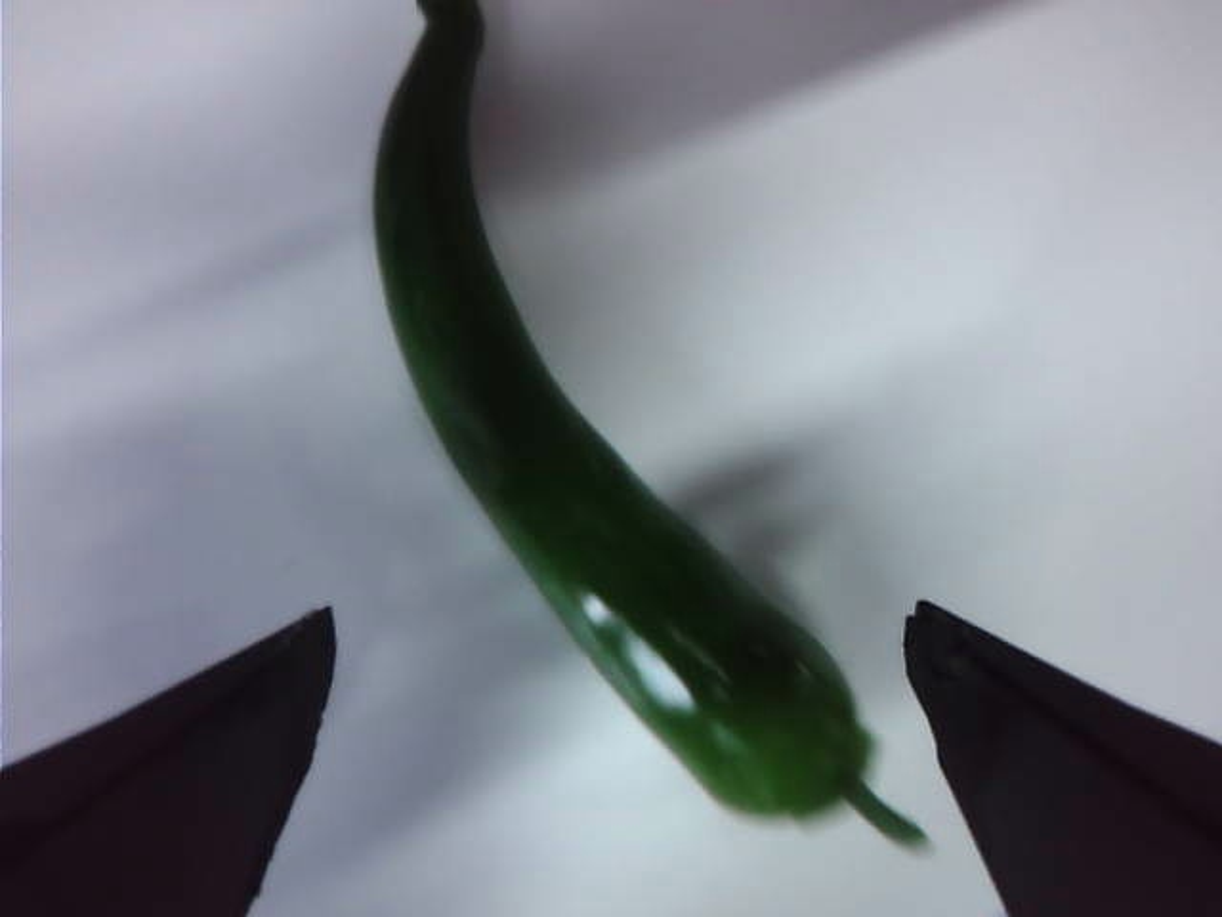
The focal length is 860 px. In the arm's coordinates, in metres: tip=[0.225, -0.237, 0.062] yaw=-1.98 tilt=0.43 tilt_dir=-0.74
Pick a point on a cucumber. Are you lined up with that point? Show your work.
Cucumber: at (554, 459)
Spot straight below the gripper: (622, 632)
Gap right in the image ~ -0.010 m
Gap up in the image ~ 0.027 m
Image right, in the arm's axes = (cos(yaw), sin(yaw)) = (cos(-1.98), sin(-1.98)) = (-0.398, -0.917)
Image up, in the arm's axes = (-sin(yaw), cos(yaw)) = (0.917, -0.398)
Move = gap right * image right + gap up * image up = -0.010 * (-0.398, -0.917) + 0.027 * (0.917, -0.398) = (0.029, -0.002) m
Goal = tip + move = (0.225, -0.237) + (0.029, -0.002) = (0.254, -0.239) m
Length of the move = sqrt(0.029**2 + (-0.002)**2) = 0.029 m
Lined up (within 0.02 m)? 0.029 >= 0.02, so no
